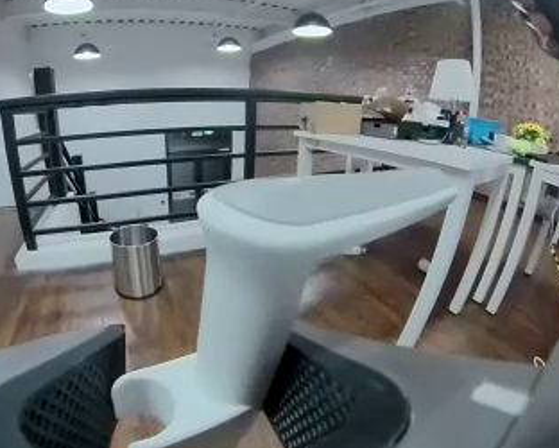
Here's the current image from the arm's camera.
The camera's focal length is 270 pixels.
Query: I'd like the distance from the camera to the spot at (120, 296). Tell me briefly.
Result: Roughly 115 cm from the viewpoint.
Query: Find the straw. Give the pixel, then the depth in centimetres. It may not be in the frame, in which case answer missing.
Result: missing
Query: At which pixel can you see a can, and how far away, in centimetres? It may not be in the frame, in which case answer missing.
Result: (135, 262), 111 cm
